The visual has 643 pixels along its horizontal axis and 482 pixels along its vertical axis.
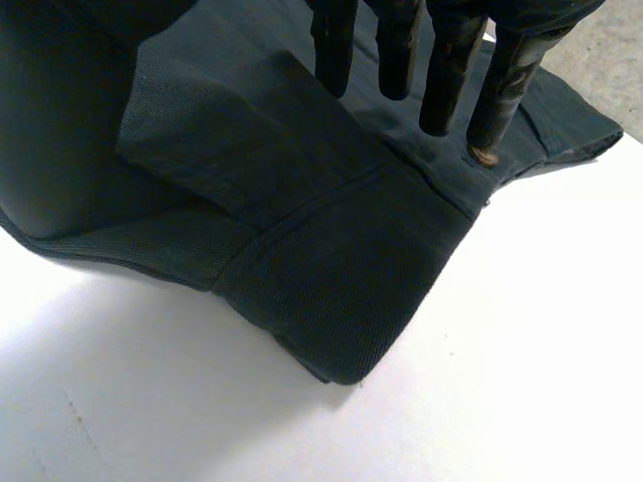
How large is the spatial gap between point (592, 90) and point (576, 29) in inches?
3.54

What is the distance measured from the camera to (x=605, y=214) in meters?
0.255

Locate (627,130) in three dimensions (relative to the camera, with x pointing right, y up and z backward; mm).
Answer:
(439, 153, -555)

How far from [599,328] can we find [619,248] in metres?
0.092

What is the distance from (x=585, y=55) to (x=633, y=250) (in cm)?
46.2

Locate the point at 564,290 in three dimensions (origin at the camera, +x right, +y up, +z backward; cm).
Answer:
(11.0, -2.4, -17.6)

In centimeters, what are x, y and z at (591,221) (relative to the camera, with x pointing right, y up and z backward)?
(16.6, 1.0, -23.8)

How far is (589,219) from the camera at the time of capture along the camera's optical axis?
0.780ft

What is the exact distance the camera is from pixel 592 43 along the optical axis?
55.4 centimetres

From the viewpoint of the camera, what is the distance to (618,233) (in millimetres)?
246

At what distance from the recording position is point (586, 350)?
0.506 ft

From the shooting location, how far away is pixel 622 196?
29.1 centimetres

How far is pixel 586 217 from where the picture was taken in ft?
0.782

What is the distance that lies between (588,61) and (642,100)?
90 millimetres

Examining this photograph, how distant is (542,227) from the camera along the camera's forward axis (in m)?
0.204

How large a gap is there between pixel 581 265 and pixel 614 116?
0.503 m

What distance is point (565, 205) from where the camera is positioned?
0.234m
